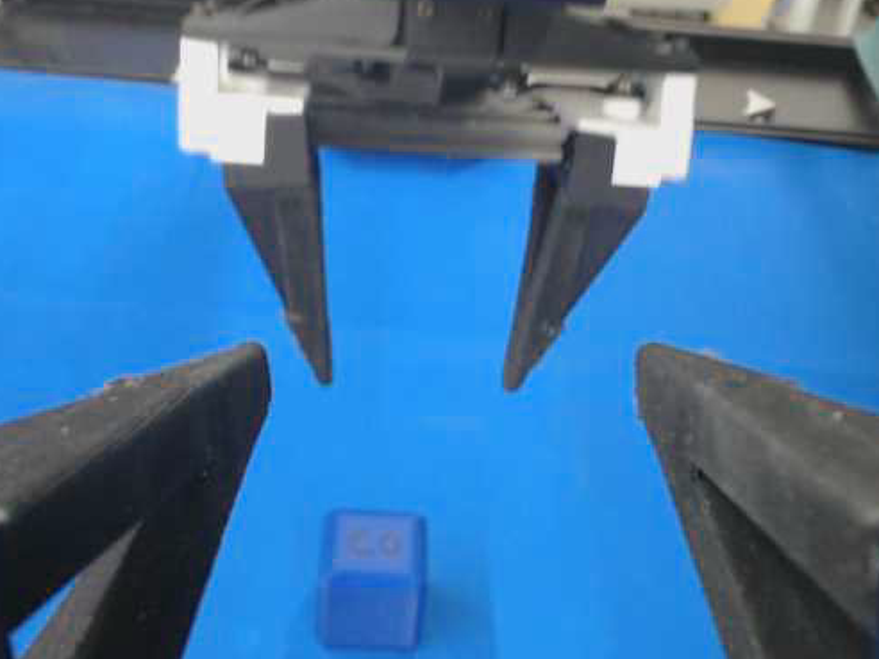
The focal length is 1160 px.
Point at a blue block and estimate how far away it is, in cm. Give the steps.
Position in the image: (374, 552)
Endpoints: (370, 646), (374, 512)
Size in pixels = √((374 − 370)² + (646 − 512)²) = 134 px
Actual size ≈ 5.2 cm
Depth = focal length × actual size / size in pixels = 1160 × 5.2 / 134 = 45.0 cm
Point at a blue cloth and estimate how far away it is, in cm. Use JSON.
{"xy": [79, 256], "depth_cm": 62.4}
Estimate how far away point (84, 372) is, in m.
0.553
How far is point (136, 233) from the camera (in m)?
0.648
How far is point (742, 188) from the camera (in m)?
0.753
